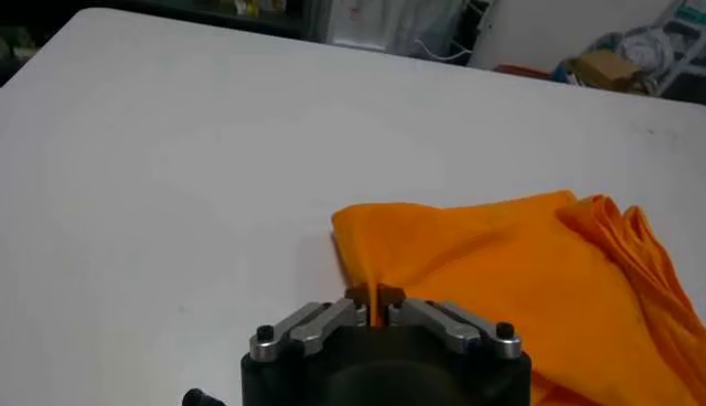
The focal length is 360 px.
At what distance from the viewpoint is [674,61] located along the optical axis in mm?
2089

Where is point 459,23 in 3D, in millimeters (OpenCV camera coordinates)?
(541, -957, 1889)

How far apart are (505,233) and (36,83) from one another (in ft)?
1.449

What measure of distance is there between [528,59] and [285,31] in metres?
1.510

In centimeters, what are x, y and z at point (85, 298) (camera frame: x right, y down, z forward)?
(-15.3, 5.2, 20.3)

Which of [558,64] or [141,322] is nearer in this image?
[141,322]

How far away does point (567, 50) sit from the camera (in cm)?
219.2

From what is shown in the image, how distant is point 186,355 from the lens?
0.635 feet

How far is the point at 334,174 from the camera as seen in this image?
0.333 metres

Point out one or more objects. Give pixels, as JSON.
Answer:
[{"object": "orange fabric", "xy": [376, 309]}]

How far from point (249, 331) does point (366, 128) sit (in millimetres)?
261

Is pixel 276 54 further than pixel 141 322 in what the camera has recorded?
Yes

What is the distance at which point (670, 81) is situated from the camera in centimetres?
212.5

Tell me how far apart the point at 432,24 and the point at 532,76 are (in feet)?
2.483

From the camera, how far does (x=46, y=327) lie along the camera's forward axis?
188mm

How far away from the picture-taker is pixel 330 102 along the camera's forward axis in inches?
16.89

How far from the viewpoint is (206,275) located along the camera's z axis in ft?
0.757

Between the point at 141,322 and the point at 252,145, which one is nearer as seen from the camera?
the point at 141,322
